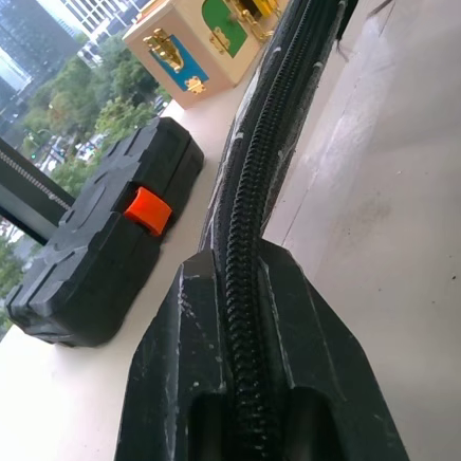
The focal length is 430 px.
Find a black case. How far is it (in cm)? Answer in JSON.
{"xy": [103, 249], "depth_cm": 29.5}
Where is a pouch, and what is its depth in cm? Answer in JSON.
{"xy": [251, 249], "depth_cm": 7.6}
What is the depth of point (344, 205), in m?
0.23
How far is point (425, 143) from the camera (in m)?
0.22
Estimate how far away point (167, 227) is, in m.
0.35
